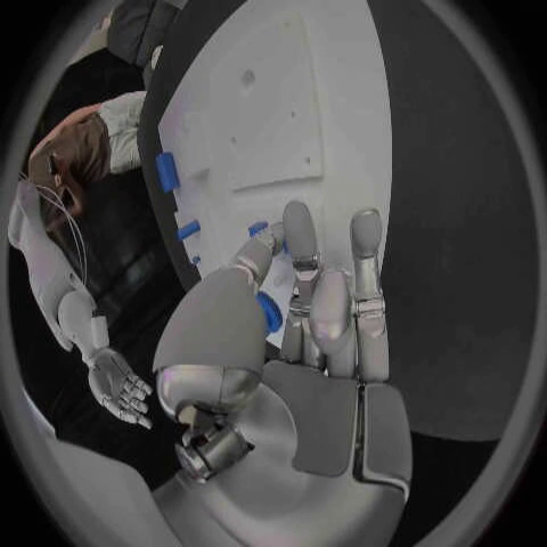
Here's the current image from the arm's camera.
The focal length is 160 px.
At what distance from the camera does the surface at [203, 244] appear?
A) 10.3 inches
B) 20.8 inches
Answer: A)
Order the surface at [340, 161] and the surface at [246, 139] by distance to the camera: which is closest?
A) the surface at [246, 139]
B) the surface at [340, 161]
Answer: B)
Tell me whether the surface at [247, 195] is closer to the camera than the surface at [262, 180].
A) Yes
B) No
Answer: B)
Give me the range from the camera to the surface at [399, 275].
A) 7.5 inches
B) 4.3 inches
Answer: B)
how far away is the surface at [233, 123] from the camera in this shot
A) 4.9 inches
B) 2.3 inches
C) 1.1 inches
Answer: A)
